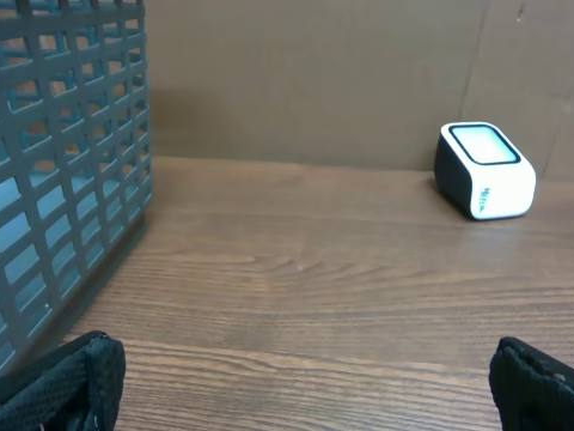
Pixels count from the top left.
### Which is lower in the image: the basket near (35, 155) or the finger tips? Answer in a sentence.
The finger tips are lower in the image.

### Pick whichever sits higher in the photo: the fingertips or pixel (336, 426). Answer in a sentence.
In the photo, the fingertips appear higher than pixel (336, 426).

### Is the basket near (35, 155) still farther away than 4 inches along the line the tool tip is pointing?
Yes.

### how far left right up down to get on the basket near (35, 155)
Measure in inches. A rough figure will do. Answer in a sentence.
To center the basket near (35, 155) on the tool axis, the gripper moves 6 inches to the left and 0 inches up.

